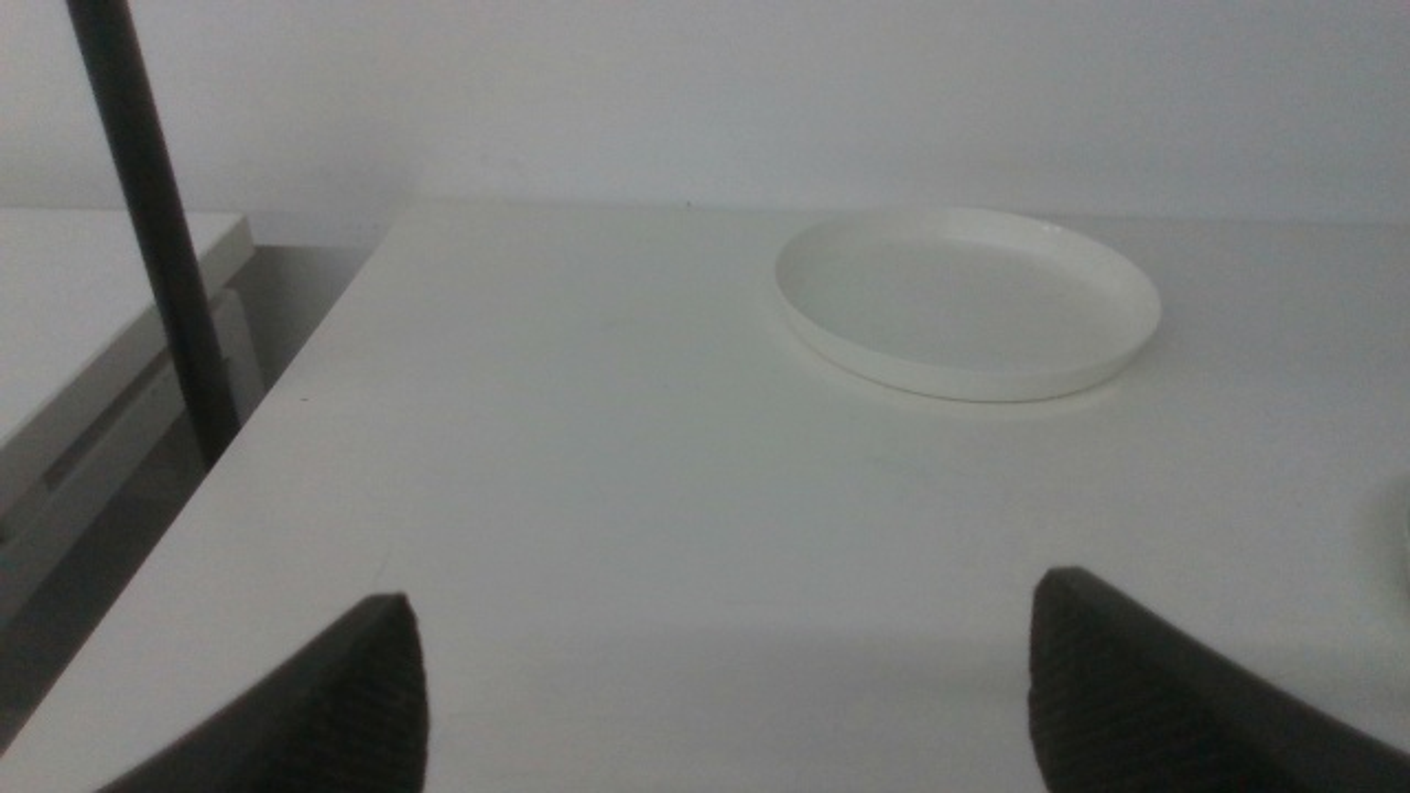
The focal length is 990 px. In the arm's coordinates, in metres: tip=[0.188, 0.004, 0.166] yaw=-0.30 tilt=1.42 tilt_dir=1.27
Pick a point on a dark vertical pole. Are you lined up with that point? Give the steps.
Dark vertical pole: pixel (153, 221)
Where the gripper would land, going straight down: below the image
Offset right in the image ≈ -0.213 m
Offset up in the image ≈ 0.280 m
Image right, in the arm's axes = (cos(yaw), sin(yaw)) = (cos(-0.30), sin(-0.30)) = (0.955, -0.296)
Image up, in the arm's axes = (-sin(yaw), cos(yaw)) = (0.296, 0.955)
Move = offset right · image right + offset up · image up = -0.213 · (0.955, -0.296) + 0.280 · (0.296, 0.955) = (-0.121, 0.330) m
Goal = tip + move = (0.188, 0.004) + (-0.121, 0.330) = (0.067, 0.334) m
Distance to move = √((-0.121)² + 0.330²) = 0.351 m
Lined up (within 0.02 m)? 0.351 ≥ 0.02, so no
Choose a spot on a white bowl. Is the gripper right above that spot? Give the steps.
White bowl: pixel (966, 298)
Where the gripper would land, going straight down: below the image
Offset right in the image ≈ 0.134 m
Offset up in the image ≈ 0.383 m
Image right, in the arm's axes = (cos(yaw), sin(yaw)) = (cos(-0.30), sin(-0.30)) = (0.955, -0.296)
Image up, in the arm's axes = (-sin(yaw), cos(yaw)) = (0.296, 0.955)
Move = offset right · image right + offset up · image up = 0.134 · (0.955, -0.296) + 0.383 · (0.296, 0.955) = (0.241, 0.326) m
Goal = tip + move = (0.188, 0.004) + (0.241, 0.326) = (0.429, 0.330) m
Distance to move = √(0.241² + 0.326²) = 0.405 m
Lined up (within 0.02 m)? 0.405 ≥ 0.02, so no
